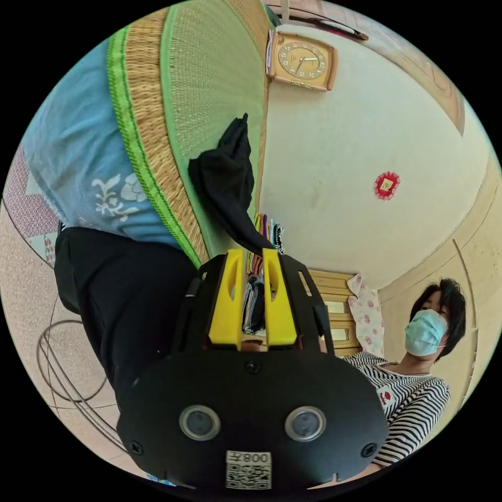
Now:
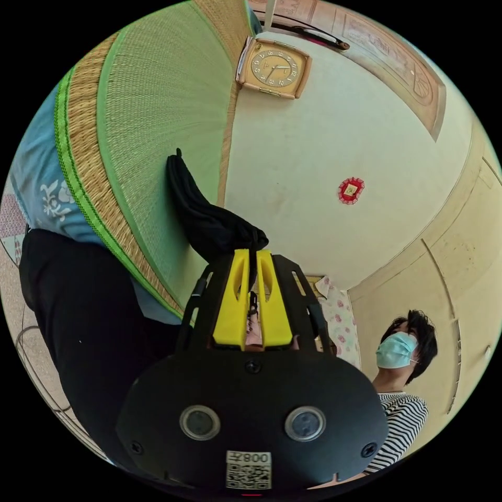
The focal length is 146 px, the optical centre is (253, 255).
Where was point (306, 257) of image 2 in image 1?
[340, 253]
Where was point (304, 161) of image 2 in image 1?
[340, 156]
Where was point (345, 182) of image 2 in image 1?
[381, 177]
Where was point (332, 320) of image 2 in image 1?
[360, 321]
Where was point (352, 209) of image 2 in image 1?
[388, 205]
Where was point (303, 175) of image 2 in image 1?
[339, 170]
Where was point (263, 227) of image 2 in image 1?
[298, 222]
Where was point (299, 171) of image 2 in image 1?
[335, 166]
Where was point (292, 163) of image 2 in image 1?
[328, 157]
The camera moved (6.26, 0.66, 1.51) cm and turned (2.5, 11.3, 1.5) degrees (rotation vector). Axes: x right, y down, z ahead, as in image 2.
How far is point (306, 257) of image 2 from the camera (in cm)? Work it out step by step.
Match in image 1: (340, 253)
Lens distortion: too large to triangulate
Depth by eye ≈ 203.8 cm
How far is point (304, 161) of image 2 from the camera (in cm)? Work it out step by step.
Match in image 1: (340, 156)
Lens distortion: too large to triangulate
Depth by eye ≈ 100.0 cm
